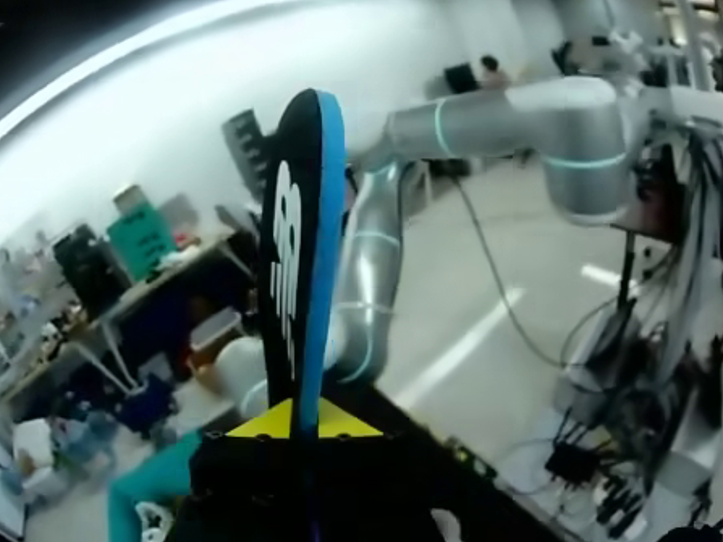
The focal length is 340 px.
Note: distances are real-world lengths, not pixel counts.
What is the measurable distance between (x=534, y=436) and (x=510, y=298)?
0.984 meters

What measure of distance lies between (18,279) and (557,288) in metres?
4.116

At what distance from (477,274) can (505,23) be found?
13.598ft

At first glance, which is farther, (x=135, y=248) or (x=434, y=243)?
(x=434, y=243)

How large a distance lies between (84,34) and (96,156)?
107.0 cm

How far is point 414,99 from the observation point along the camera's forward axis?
359.1 cm

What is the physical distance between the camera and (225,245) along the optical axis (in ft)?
8.070

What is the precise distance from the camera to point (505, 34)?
378.5cm

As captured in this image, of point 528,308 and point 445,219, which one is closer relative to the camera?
point 528,308

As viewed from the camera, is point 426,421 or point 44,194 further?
point 44,194

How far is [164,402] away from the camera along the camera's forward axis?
6.478 feet

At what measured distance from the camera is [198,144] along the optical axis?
2530mm

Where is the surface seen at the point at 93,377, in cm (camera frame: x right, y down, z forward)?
(-233.7, 97.6, 223.4)

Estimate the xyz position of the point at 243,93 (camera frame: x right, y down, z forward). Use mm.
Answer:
(-994, -1592, 2609)

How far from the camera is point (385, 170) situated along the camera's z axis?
57.9cm

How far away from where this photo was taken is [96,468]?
5.065ft

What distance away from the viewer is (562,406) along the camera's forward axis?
1.067 meters

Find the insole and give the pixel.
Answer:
(301, 228)
